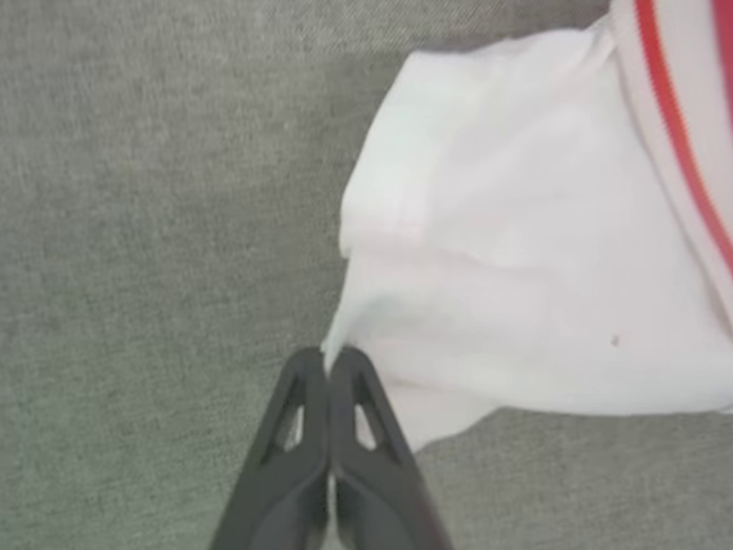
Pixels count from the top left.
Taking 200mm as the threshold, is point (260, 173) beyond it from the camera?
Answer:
no
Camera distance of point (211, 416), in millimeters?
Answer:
about 149mm
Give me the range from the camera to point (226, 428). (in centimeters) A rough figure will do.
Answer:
about 15cm
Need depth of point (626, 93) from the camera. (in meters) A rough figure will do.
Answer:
about 0.15m
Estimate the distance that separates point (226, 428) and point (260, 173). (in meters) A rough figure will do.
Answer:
about 0.06m
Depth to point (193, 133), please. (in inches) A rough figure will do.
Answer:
about 6in
